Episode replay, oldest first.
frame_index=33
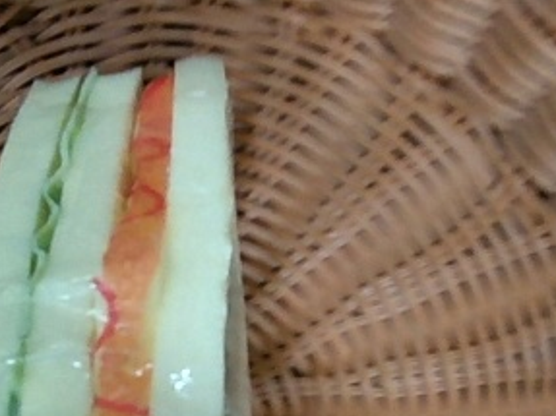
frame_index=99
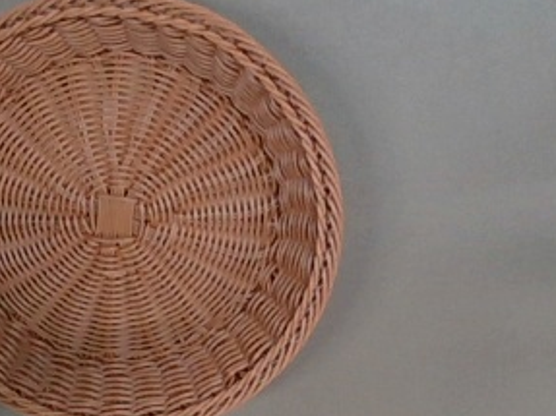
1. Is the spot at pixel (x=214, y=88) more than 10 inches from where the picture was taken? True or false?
true
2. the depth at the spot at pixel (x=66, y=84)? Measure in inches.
approximately 19.3 inches
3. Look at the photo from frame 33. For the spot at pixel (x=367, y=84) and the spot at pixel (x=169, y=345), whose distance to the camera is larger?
the spot at pixel (x=367, y=84)
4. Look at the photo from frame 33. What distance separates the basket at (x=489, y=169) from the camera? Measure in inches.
approximately 7.4 inches
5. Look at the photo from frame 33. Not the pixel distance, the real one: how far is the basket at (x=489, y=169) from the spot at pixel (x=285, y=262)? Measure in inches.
approximately 2.1 inches
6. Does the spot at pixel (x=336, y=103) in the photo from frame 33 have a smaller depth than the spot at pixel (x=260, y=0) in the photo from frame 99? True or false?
true
